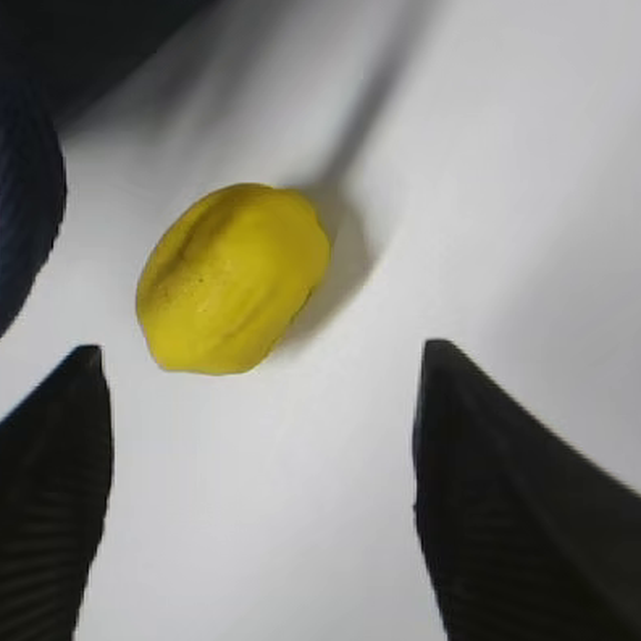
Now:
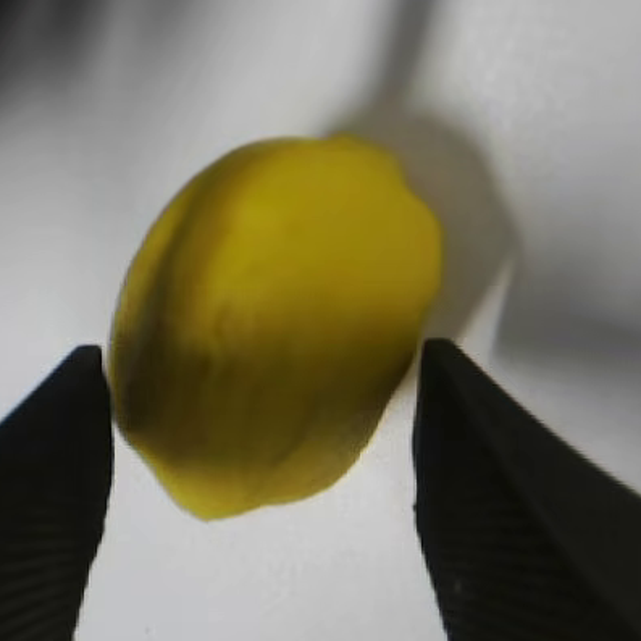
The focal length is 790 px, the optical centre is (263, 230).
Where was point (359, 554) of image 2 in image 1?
[244, 441]
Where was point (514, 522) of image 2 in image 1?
on the gripper
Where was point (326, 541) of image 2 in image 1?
[225, 432]
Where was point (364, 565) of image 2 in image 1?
[245, 449]
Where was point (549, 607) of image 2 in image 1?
on the gripper
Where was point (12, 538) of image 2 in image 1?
on the gripper
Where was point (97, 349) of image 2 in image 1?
on the gripper
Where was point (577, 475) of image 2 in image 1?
on the gripper
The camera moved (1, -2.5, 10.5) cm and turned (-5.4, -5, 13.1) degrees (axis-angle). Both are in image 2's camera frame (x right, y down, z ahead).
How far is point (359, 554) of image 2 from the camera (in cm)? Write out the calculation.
Same point in image 1: (244, 441)
Lens distortion: small
With the camera's turn undone = (244, 441) rotated by (5.4, 5, -13.1) degrees = (351, 355)
Disparity in y = 355 − 554 = -199 px
Pixels from centre = 355 − 230 = 125 px
Depth = (focal length × move down − pixels from centre × move ahead) ÷ disparity = (790 × (-2.5) − 125 × 10.5) ÷ (-199) = (-1975 − 1312.5) ÷ (-199) = -3287.5 ÷ (-199) = 16.5 cm
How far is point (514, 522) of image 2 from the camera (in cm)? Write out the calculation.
Same point in image 1: it moves with the camera, so can't triangulate
Estimated depth ≈ 7.8 cm
